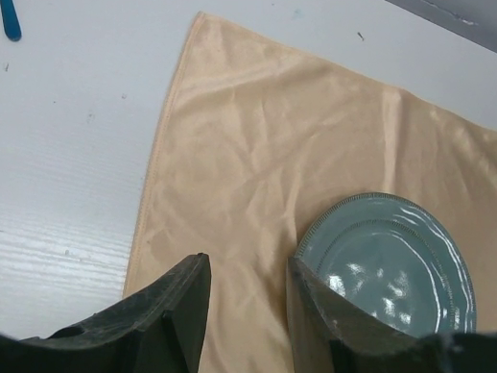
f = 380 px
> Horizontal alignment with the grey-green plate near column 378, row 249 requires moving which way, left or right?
Right for the grey-green plate near column 378, row 249.
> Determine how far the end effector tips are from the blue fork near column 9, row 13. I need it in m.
Estimated at 0.315 meters.
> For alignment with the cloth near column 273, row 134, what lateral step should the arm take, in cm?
Roughly 1.8 centimeters right.
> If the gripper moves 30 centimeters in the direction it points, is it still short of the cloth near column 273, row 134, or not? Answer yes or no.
no
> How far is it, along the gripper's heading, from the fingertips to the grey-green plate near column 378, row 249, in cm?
Around 13.6 centimeters forward.
